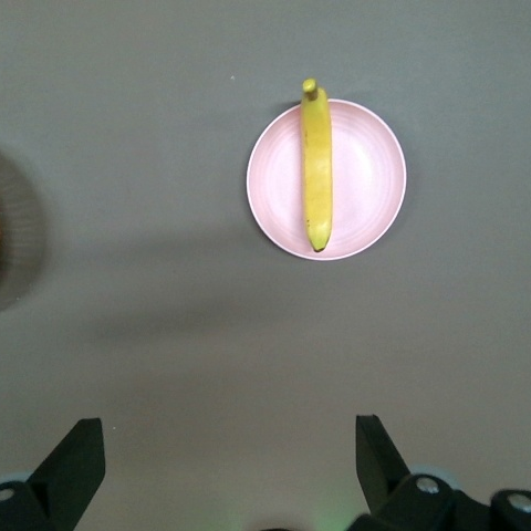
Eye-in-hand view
Input: the banana how wide
Output: Roughly 3.4cm
Input: Please, the length of the banana?
Output: Roughly 19.6cm
Input: I'd like the distance from the camera to the pink plate.
Output: Roughly 54.5cm
